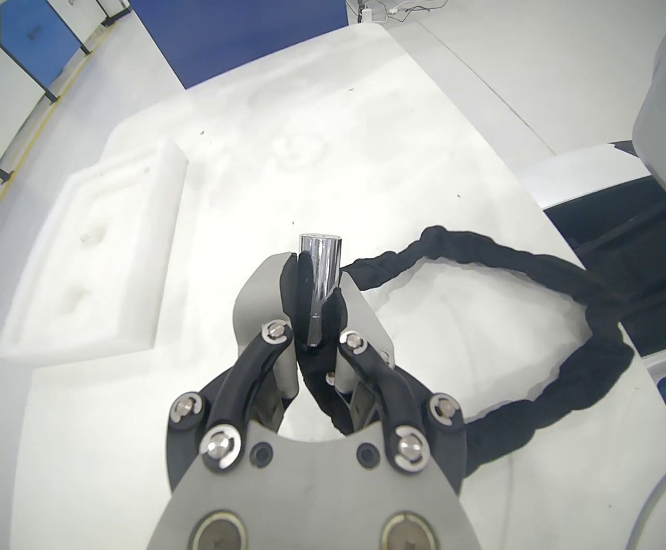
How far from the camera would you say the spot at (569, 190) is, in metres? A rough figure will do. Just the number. 0.48
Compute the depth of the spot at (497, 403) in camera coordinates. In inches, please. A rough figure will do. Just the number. 7
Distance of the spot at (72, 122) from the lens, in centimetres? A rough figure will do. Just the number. 229
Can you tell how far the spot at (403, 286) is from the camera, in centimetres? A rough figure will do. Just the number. 22
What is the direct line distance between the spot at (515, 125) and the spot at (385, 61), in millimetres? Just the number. 1045
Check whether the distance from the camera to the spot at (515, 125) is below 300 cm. Yes
